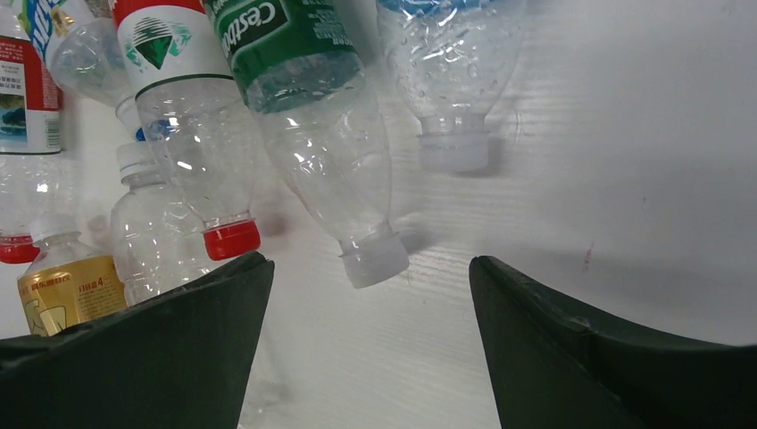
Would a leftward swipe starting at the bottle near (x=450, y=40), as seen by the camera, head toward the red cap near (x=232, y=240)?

yes

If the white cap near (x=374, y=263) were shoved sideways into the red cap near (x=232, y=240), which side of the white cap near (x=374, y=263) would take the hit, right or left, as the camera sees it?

left

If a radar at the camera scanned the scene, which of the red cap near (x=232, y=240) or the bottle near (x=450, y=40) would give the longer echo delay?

the red cap

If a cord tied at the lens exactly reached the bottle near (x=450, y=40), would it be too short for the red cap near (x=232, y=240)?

yes

